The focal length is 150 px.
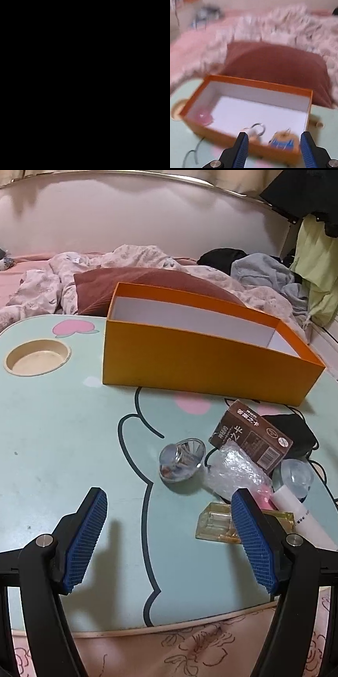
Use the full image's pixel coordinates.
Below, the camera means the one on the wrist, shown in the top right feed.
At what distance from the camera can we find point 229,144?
254mm

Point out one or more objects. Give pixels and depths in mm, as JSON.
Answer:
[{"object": "box", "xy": [251, 100], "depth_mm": 340}]

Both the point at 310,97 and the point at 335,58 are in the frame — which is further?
the point at 335,58

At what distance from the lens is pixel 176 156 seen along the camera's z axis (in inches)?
10.12

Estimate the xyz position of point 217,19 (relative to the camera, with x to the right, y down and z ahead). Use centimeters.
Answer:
(-38.7, -65.6, 134.5)

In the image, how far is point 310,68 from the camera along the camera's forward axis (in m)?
0.342

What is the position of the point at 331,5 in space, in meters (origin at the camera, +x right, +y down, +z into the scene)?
(0.623, -0.691, 0.976)

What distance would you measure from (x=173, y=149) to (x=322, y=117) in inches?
13.48

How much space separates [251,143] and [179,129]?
207 mm

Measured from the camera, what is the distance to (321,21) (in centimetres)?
81.6

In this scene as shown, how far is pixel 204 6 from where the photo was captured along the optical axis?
136.3 centimetres

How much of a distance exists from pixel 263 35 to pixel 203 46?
0.431 m

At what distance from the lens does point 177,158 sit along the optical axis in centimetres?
25.2

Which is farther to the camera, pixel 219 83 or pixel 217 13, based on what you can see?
pixel 217 13

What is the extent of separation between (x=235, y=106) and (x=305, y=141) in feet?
0.841

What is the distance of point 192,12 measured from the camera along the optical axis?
1353mm

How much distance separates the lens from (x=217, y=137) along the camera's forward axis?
247 mm

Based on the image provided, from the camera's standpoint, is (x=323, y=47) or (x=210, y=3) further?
(x=210, y=3)
